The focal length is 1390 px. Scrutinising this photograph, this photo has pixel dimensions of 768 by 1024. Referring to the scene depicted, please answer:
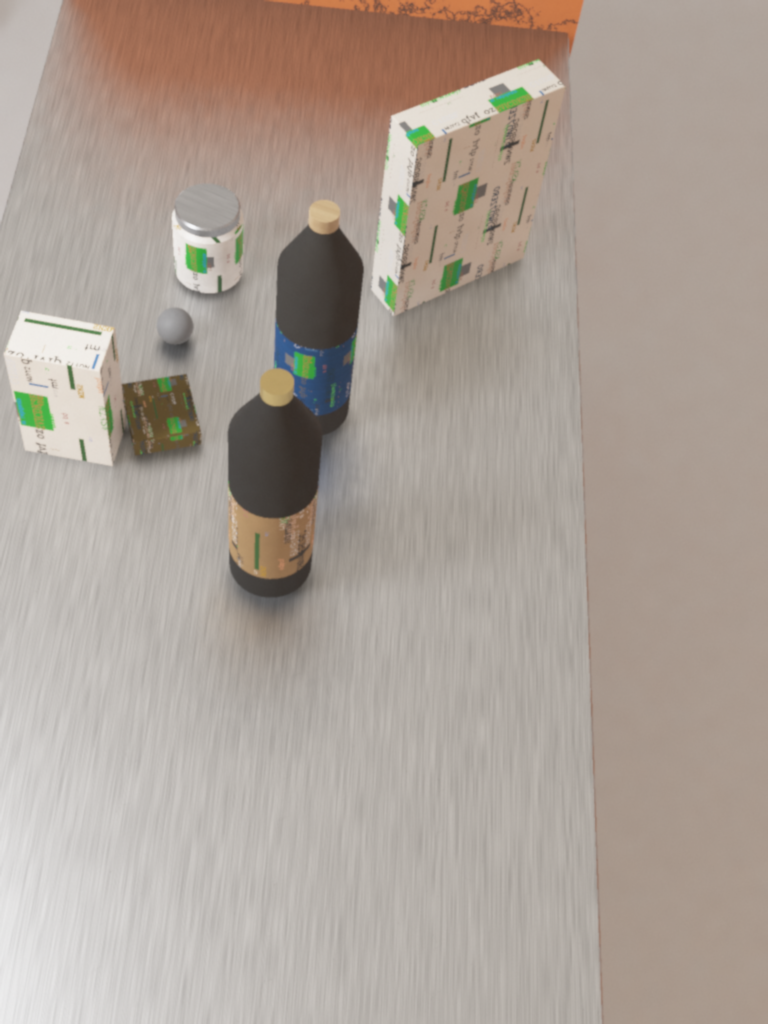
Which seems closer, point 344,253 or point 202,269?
point 344,253

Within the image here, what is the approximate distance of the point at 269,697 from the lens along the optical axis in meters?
1.401

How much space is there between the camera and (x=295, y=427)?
125.4cm

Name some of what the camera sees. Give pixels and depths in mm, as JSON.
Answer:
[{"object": "bottle", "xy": [319, 314], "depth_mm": 1404}]

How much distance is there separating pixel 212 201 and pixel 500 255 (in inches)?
14.26

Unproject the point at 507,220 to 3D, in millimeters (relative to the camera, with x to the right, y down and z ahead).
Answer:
(148, -350, 1670)

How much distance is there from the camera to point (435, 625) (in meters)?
1.462

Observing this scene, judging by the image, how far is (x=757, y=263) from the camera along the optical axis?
2.787m

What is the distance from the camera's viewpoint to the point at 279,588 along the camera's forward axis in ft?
4.755

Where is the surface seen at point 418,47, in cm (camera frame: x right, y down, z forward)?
(4.9, -65.5, 196.2)

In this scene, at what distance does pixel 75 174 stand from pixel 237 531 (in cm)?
64.3

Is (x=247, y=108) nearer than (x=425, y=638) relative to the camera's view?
No

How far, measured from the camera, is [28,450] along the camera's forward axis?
60.43 inches

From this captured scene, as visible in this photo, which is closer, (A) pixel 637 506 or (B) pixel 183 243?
(B) pixel 183 243

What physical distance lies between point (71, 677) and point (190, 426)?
315 mm

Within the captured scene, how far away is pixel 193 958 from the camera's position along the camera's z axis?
1256mm

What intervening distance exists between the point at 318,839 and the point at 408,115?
2.480ft

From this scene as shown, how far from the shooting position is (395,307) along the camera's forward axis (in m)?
1.675
